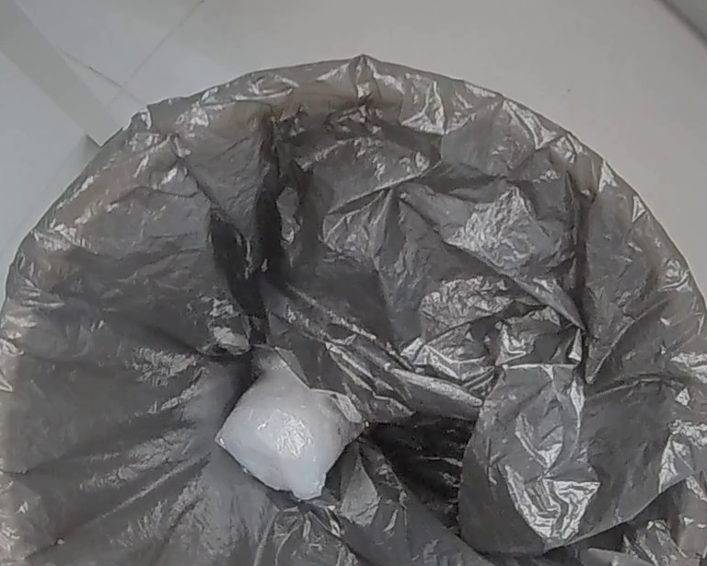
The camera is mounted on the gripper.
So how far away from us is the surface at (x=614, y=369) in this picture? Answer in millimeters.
Roughly 151 mm from the viewpoint.
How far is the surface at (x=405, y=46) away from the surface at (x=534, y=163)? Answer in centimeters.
Roughly 33.0 cm in a straight line.
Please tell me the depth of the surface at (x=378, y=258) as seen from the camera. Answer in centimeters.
Estimated at 15.7 cm.
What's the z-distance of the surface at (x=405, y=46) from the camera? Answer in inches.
Looks like 16.3 in.
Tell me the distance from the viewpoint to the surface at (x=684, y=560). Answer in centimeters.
Estimated at 12.5 cm.
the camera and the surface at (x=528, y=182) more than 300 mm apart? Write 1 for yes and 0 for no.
0
